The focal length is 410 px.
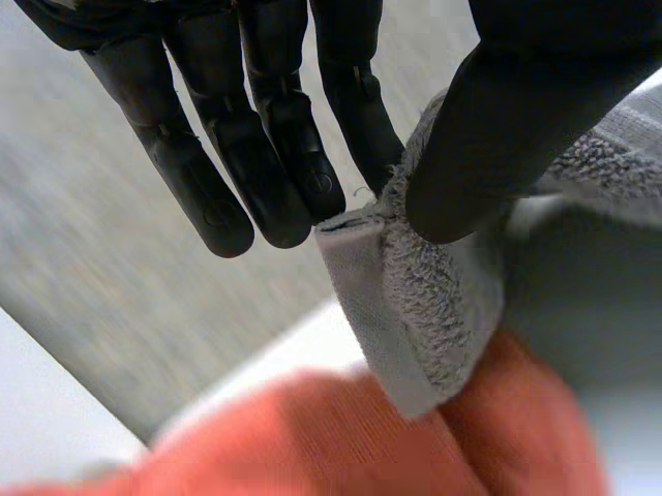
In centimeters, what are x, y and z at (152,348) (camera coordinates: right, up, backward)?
(-25.2, -13.7, -56.8)

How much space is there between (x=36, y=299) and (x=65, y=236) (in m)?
0.09

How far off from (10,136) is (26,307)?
22.0 centimetres

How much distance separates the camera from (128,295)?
0.56 m

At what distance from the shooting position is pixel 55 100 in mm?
512

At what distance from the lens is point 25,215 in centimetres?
52.0

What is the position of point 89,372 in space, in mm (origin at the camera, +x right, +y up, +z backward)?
(-336, -168, -558)

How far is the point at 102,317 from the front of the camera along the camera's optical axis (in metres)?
0.55

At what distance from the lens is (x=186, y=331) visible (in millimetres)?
572

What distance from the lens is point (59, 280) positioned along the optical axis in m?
0.54

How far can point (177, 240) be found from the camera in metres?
0.56

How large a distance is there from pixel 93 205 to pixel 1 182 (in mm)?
108

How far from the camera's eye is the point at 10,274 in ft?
1.72

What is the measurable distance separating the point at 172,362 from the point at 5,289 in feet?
0.76

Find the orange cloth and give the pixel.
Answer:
(341,445)
